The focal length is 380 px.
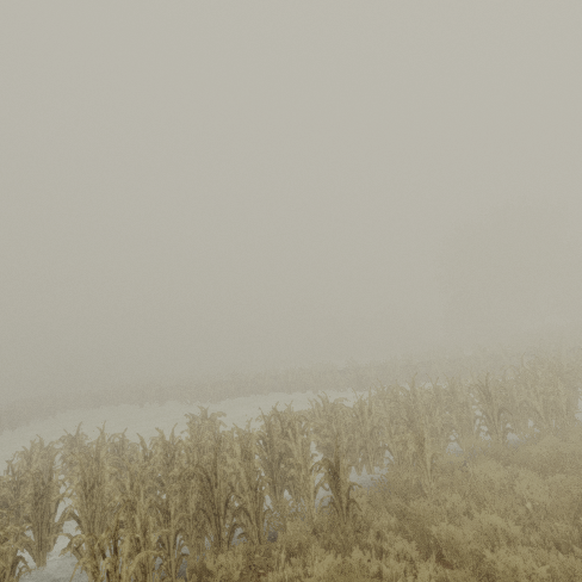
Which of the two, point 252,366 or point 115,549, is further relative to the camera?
point 252,366

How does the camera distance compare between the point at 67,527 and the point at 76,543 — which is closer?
the point at 76,543

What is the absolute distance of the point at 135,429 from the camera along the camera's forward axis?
75.1 feet

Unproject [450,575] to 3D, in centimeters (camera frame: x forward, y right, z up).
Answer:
(481, 188, -339)

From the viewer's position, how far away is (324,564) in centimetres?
504

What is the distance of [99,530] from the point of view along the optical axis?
667 cm

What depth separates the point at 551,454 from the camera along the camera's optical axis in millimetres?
7578

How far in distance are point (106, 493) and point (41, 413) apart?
32.2 metres

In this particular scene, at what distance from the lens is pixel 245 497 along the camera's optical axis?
6586 millimetres

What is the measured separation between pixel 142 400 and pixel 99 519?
91.3ft

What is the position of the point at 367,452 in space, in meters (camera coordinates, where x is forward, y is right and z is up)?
(9.93, 1.90, -4.08)

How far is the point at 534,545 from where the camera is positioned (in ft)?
18.4

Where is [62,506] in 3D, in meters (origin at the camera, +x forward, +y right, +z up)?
(10.76, -6.54, -6.14)

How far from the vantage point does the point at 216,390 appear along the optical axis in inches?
1110

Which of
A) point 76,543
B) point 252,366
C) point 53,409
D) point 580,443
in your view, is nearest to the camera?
point 76,543

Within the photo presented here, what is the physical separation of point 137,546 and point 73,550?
1.60 m

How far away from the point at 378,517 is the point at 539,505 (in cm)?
258

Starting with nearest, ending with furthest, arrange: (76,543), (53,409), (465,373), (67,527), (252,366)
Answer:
(76,543) < (67,527) < (465,373) < (53,409) < (252,366)

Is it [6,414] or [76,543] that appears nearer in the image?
[76,543]

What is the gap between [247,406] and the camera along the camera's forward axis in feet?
89.6
